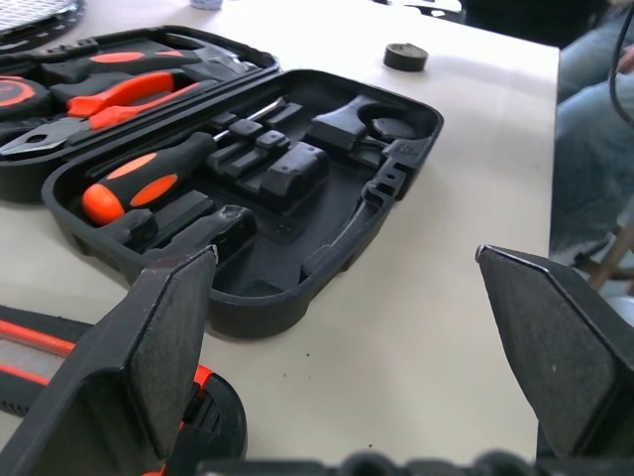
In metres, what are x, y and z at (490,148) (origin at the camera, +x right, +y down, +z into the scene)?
(0.145, -0.074, 0.322)

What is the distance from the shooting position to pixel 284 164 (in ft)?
0.734

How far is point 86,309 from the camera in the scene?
0.538 ft

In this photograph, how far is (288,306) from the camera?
15.5 centimetres

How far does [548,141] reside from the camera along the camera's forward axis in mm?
349

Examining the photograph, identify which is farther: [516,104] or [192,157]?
[516,104]

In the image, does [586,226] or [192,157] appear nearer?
[192,157]

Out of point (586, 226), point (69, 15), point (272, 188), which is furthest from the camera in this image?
point (586, 226)

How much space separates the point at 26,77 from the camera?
0.278m

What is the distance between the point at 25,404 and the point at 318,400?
0.315ft

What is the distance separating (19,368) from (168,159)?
4.75 inches

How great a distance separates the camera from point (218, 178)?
0.752ft

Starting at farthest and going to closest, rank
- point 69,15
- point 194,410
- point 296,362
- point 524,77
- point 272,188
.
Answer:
point 524,77
point 69,15
point 272,188
point 296,362
point 194,410

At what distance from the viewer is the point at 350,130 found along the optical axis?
26.2 cm

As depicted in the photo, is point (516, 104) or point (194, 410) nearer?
point (194, 410)

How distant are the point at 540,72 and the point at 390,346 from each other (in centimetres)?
51.2

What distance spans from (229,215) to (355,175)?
0.102m

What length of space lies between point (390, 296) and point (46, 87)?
0.929 feet

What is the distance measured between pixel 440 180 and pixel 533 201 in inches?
2.61

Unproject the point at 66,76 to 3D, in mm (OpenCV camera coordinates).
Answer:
(-174, -113, 271)

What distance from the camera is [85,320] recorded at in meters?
0.160

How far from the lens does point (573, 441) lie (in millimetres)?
66

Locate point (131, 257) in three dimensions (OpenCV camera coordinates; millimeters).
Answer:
(-74, 8, 156)
